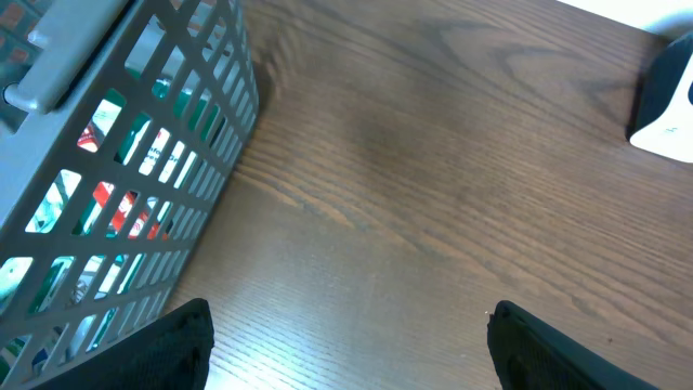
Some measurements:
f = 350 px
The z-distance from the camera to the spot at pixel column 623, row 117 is 40.6 cm.
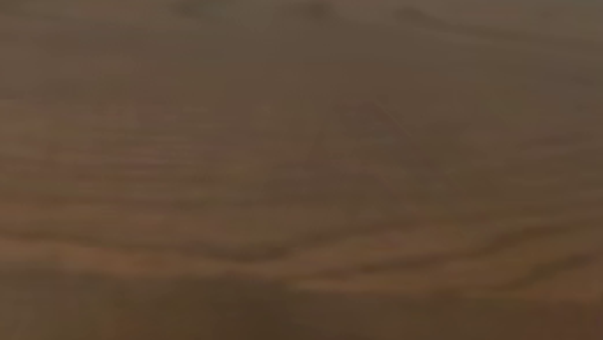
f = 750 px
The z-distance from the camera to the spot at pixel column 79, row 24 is 48.8 cm.
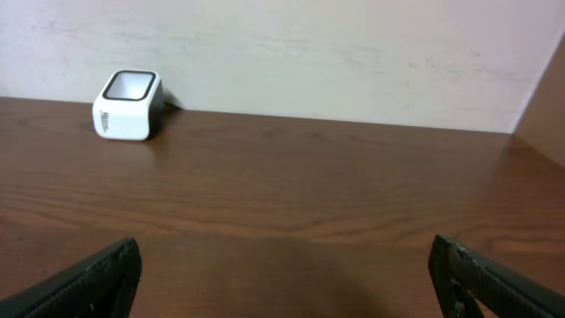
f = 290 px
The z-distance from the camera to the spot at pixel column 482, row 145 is 58.4 cm.
